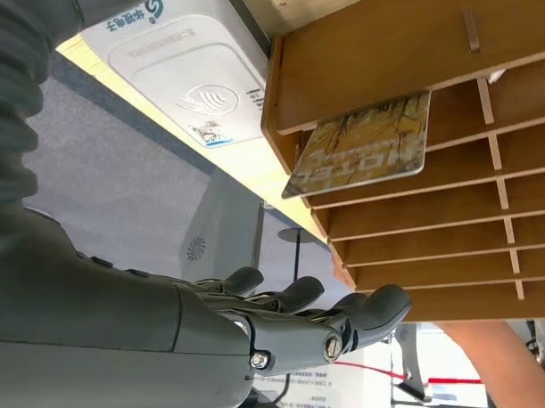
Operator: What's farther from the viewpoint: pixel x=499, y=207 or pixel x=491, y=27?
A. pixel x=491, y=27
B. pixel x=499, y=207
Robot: B
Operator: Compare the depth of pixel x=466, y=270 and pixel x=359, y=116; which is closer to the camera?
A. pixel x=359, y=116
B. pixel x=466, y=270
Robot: A
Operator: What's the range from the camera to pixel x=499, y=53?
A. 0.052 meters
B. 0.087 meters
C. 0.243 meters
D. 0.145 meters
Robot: D
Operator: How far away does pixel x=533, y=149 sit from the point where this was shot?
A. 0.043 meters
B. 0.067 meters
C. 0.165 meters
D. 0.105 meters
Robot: C
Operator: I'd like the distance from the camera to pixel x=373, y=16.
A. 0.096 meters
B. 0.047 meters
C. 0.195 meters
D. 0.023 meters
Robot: C
